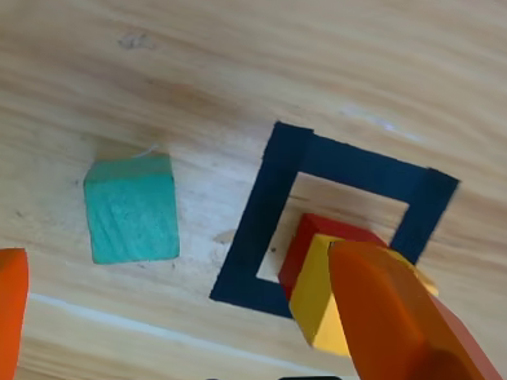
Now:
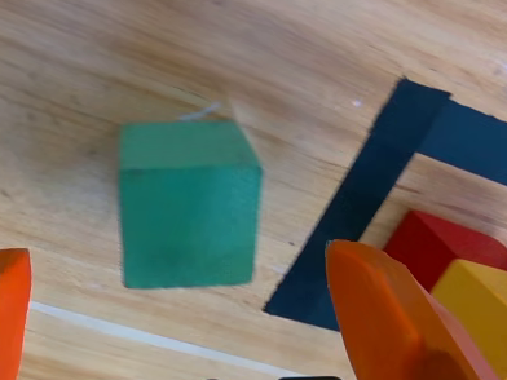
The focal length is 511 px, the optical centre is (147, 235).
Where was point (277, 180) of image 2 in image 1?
[204, 195]
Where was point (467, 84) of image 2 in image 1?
[323, 123]
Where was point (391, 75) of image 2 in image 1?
[269, 120]
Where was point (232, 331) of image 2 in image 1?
[188, 315]
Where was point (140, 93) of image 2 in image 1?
[104, 141]
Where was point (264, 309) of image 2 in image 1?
[210, 296]
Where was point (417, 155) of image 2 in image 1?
[300, 173]
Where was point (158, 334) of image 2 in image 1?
[133, 319]
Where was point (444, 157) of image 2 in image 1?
[319, 173]
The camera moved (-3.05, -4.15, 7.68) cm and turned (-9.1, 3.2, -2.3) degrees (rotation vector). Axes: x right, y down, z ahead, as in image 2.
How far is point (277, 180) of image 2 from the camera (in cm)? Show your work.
In image 1: (204, 195)
Lens distortion: small
Corrected for the turn = (204, 195) rotated by (9.1, -3.2, 2.3) degrees = (180, 114)
Disparity in x = 180 − 277 = -97 px
Pixels from centre = 180 − 147 = 33 px
Depth = (focal length × move right − pixels from centre × move ahead) ÷ disparity = (511 × (-3.05) − 33 × 7.68) ÷ (-97) = (-1558.55 − 253.44) ÷ (-97) = -1811.99 ÷ (-97) = 18.7 cm
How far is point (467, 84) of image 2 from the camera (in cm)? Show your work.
In image 1: (323, 123)
Lens distortion: small
Corrected for the turn = (323, 123) rotated by (9.1, -3.2, 2.3) degrees = (305, 44)
Disparity in x = 305 − 467 = -162 px
Pixels from centre = 305 − 147 = 158 px
Depth = (focal length × move right − pixels from centre × move ahead) ÷ disparity = (511 × (-3.05) − 158 × 7.68) ÷ (-162) = (-1558.55 − 1213.44) ÷ (-162) = -2771.99 ÷ (-162) = 17.1 cm
